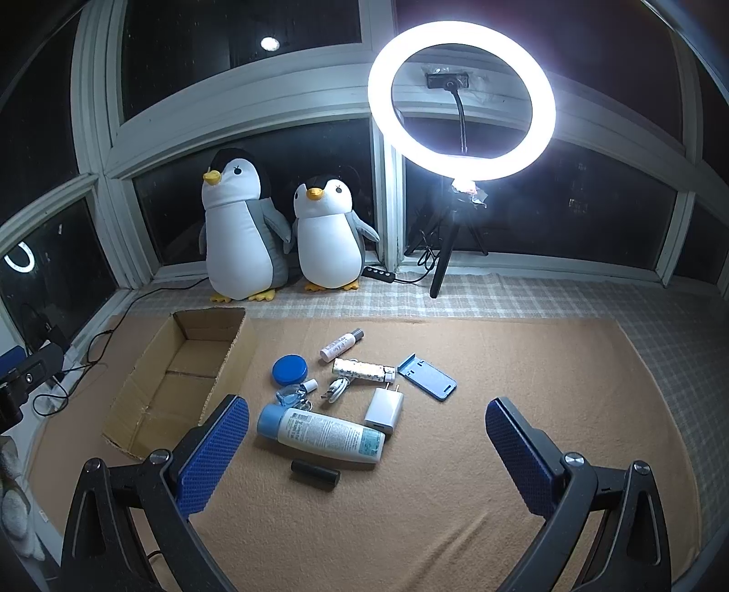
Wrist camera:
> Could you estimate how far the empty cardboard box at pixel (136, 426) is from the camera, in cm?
29.0
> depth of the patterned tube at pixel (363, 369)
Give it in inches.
14.2
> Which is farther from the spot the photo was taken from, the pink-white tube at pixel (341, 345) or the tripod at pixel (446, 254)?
tripod
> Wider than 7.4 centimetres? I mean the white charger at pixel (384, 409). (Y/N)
N
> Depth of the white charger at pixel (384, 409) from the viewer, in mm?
307
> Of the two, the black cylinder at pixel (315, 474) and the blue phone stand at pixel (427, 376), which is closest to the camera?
black cylinder
